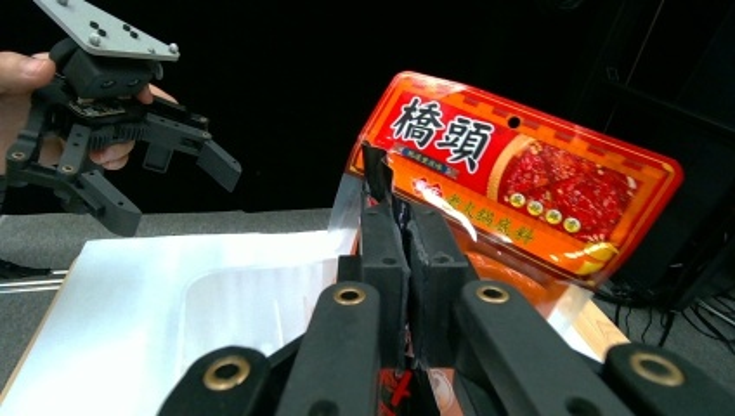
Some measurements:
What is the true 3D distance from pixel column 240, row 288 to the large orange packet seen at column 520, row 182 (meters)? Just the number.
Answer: 0.218
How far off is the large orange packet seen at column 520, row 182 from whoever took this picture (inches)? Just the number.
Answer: 9.3
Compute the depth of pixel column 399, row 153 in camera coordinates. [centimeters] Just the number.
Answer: 25.9
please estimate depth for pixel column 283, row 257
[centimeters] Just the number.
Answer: 43.4
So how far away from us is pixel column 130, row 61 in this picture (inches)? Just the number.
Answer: 10.5
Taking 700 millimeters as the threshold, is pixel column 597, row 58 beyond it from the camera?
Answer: yes
